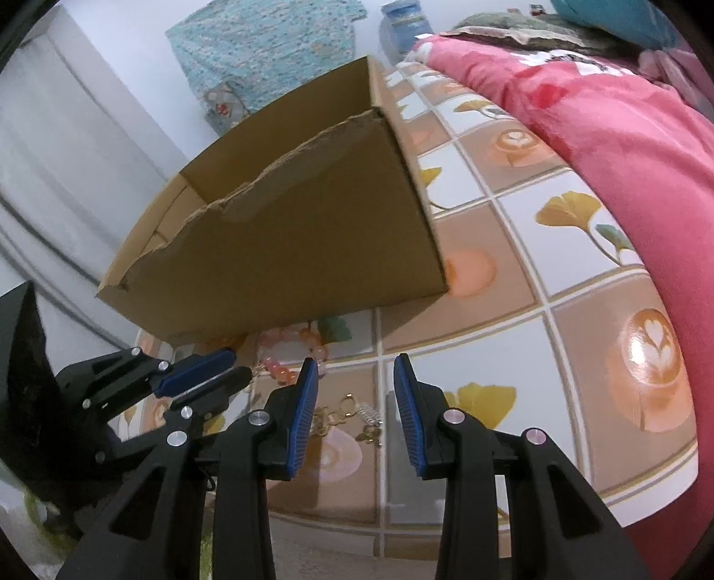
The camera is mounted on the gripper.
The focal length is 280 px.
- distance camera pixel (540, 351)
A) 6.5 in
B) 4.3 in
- B)
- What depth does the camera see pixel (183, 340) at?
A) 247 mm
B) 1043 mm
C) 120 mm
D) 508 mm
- A)
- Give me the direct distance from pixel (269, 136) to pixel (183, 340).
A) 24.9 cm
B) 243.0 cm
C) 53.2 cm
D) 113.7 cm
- A)
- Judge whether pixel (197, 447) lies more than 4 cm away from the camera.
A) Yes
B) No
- A)
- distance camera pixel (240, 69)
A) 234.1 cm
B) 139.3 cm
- B)
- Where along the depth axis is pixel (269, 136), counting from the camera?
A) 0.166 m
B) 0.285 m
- B)
